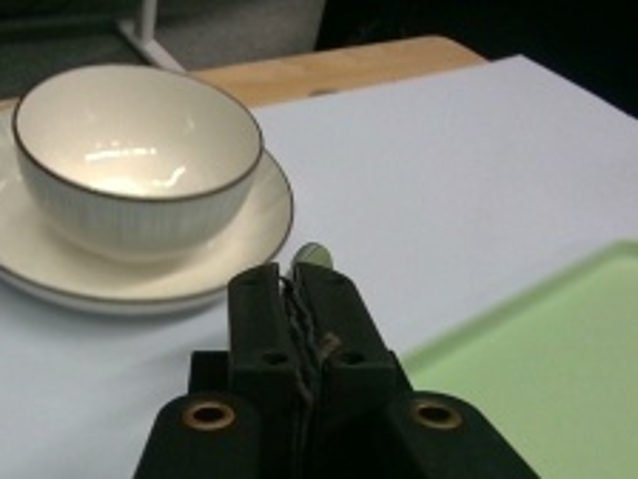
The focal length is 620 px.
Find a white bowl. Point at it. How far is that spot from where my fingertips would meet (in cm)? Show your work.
Where the fingertips would meet: at (280, 338), depth ≈ 11.4 cm
White bowl: at (138, 143), depth ≈ 33.3 cm
Forward = object depth - fingertip depth = 33.3 - 11.4 = 21.9 cm
Right of the fingertips ≈ -5.8 cm
Down from the fingertips ≈ -9.0 cm
Distance = sqrt(forward^2 + right^2 + down^2) = sqrt(21.9^2 + (-5.8)^2 + (-9.0)^2) = 24.4 cm
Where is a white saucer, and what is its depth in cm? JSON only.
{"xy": [189, 275], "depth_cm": 31.4}
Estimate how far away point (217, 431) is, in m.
0.071
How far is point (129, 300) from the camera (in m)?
0.264
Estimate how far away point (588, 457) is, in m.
0.285
